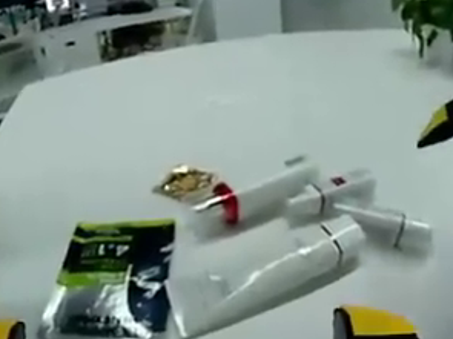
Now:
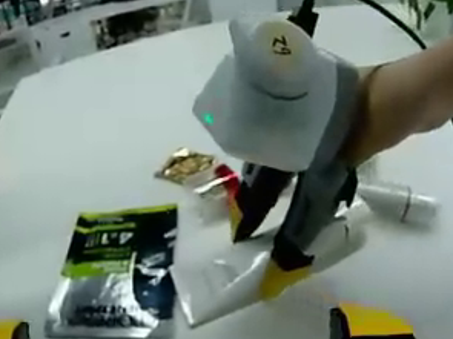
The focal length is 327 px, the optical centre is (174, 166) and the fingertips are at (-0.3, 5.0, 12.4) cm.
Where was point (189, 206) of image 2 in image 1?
[186, 222]
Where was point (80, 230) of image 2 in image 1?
[77, 240]
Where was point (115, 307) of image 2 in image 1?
[109, 318]
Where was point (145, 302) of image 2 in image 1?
[138, 314]
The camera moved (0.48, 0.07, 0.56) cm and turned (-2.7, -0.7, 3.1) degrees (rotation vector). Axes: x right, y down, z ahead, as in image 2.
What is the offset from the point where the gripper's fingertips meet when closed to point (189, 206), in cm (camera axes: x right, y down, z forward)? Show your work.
Match in image 1: (186, 222)
Lens distortion: small
Corrected for the turn = (186, 222) rotated by (2.7, 0.7, -3.1) degrees = (192, 205)
Disparity in x = 192 − 189 = 3 px, too small to triangulate
Depth by eye ≈ 36.0 cm
Right of the camera = (x − centre x) × depth / focal length = (189 − 174) × 36.0 / 327 = 1.7 cm
Down from the camera = (y − centre y) × depth / focal length = (206 − 166) × 36.0 / 327 = 4.4 cm
Offset = (right, down, depth) − fingertips = (1.7, 4.4, 36.0) − (-0.3, 5.0, 12.4) = (2.0, -0.6, 23.6) cm
Would closing now pinch that exact spot? no
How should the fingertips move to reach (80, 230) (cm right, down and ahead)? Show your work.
Match in image 1: (77, 240)
Lens distortion: small
Corrected for the turn = (77, 240) rotated by (2.7, 0.7, -3.1) degrees = (86, 229)
Disparity in x = 86 − 80 = 6 px, too small to triangulate
Depth by eye ≈ 35.5 cm
Right of the camera ≈ -10.7 cm
Down from the camera ≈ 7.3 cm
Offset = (right, down, depth) − fingertips = (-10.7, 7.3, 35.5) − (-0.3, 5.0, 12.4) = (-10.4, 2.3, 23.1) cm
Would closing now pinch that exact spot? no
